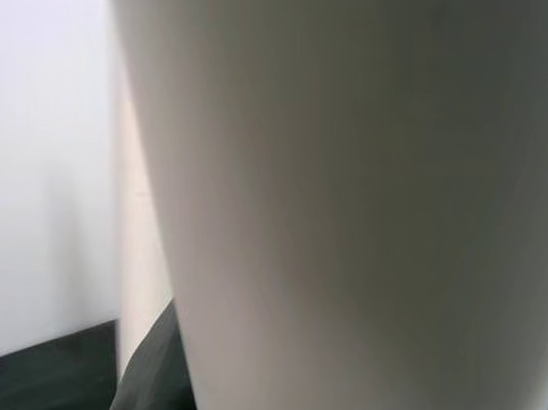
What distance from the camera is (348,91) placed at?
1.78 inches

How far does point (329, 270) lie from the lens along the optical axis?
2.01 inches

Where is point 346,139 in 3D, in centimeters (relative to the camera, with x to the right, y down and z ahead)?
(0.7, -0.6, 4.6)

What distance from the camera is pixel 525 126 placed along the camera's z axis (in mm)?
47

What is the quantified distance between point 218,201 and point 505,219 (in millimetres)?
32

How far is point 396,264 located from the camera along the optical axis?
5.0cm

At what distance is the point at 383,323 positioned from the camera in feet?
0.171

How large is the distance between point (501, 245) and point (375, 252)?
14mm

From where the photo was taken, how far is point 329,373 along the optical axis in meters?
0.056

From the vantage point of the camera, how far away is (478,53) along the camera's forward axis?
45mm

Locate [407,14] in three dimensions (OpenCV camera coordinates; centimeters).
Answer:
(1.2, -1.8, 4.3)

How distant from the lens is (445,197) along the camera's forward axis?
0.048m

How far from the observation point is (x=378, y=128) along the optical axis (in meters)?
0.046

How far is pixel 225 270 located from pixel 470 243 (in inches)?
1.12

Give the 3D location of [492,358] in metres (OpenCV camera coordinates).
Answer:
(0.027, 0.019, 0.056)

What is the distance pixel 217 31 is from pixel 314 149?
15mm
